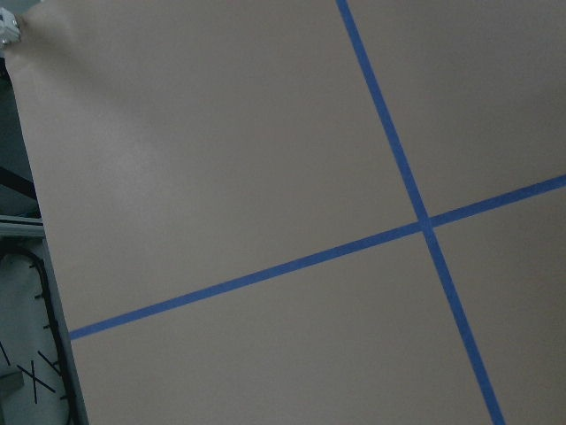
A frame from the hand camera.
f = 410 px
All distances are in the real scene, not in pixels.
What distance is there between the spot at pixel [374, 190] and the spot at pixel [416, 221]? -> 4.8 cm
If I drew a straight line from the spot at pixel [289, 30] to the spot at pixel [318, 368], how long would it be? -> 34.4 cm
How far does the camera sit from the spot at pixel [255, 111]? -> 43.2 cm
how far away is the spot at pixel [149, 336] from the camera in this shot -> 43.5 cm
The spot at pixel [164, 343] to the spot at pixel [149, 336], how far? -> 1.8 cm
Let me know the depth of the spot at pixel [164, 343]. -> 43.1 cm
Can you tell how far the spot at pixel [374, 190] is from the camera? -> 39.8 cm
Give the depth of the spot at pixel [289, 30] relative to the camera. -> 43.2 cm
